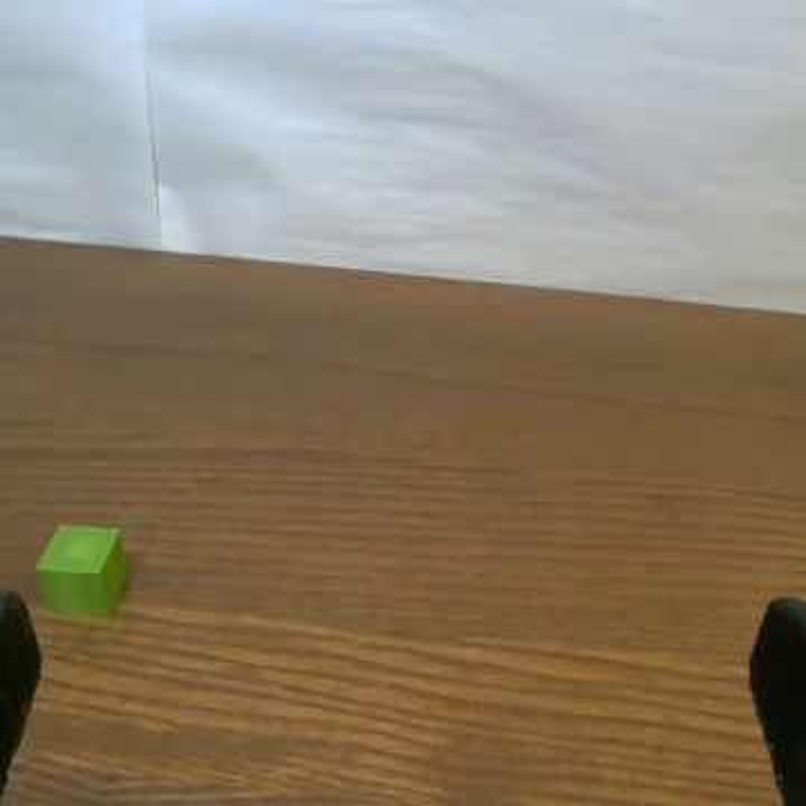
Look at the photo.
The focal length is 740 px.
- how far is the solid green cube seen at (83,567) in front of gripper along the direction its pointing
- Something like 6.1 inches.
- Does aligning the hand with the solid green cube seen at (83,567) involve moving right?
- No
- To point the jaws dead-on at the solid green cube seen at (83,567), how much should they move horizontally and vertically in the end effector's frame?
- You'd move 5.0 inches to the left and 4.8 inches down.
